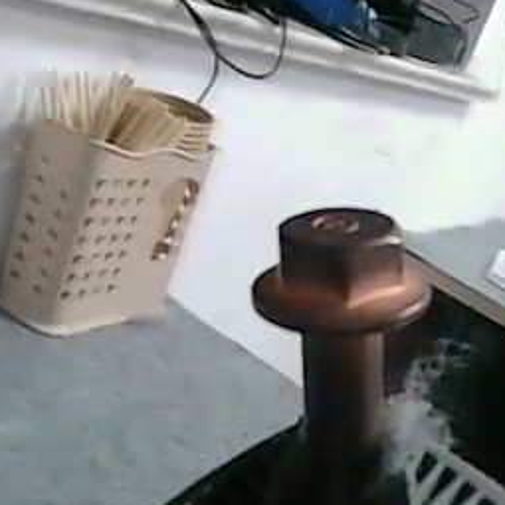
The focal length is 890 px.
<question>Swinging the camera left or right would put the copper bolt at column 341, row 288 farther from the centre of view. Which is it?</question>
<answer>left</answer>
<question>Would turning the camera to the left make the copper bolt at column 341, row 288 drift toward the edge of the frame?</question>
<answer>yes</answer>
